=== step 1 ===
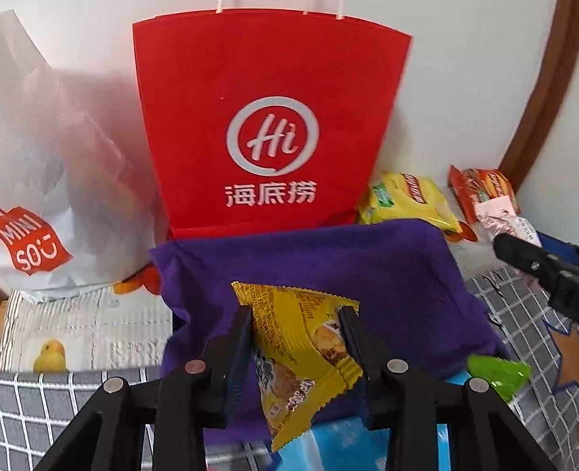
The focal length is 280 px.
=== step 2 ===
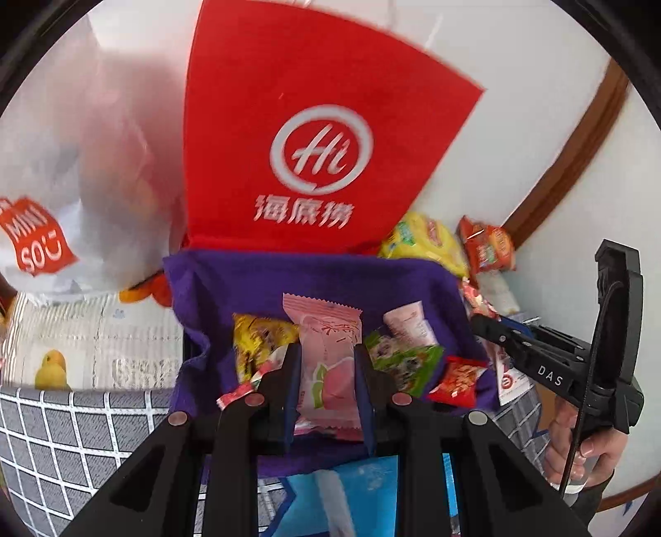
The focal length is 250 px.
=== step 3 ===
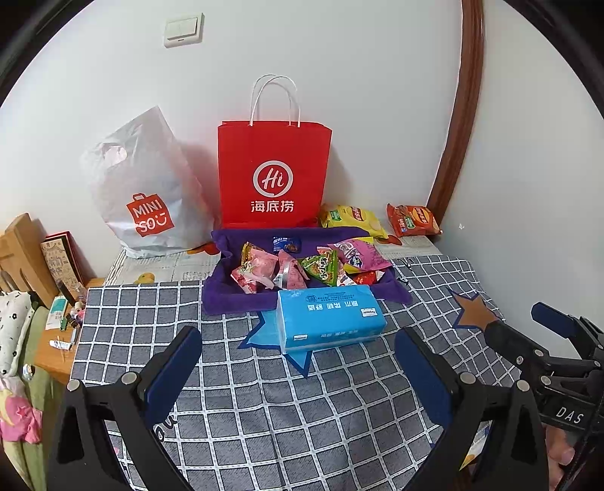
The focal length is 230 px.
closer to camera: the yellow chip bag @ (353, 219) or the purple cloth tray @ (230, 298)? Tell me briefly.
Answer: The purple cloth tray is closest.
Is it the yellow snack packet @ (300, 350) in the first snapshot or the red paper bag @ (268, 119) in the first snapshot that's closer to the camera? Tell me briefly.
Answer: The yellow snack packet is closest.
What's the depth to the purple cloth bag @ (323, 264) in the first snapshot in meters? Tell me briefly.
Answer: Estimated at 0.335 meters.
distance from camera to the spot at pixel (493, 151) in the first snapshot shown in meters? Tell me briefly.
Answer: I'd say 0.479 meters.
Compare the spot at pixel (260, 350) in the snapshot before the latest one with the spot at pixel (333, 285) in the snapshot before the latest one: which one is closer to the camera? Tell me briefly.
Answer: Closer: the spot at pixel (260, 350) in the snapshot before the latest one
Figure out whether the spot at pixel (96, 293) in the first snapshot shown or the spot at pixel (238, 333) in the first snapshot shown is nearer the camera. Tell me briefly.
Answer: The spot at pixel (238, 333) in the first snapshot shown, I think.
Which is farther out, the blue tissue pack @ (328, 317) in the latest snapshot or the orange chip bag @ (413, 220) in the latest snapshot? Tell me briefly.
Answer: The orange chip bag is deeper.
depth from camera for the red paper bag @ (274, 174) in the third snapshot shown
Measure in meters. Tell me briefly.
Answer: Estimated at 0.458 meters.
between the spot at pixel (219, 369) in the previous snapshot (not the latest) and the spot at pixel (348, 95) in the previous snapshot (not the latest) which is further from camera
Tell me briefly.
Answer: That's the spot at pixel (219, 369) in the previous snapshot (not the latest).
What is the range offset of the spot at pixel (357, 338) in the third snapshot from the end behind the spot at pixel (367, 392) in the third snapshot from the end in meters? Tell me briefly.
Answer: Estimated 0.021 meters.
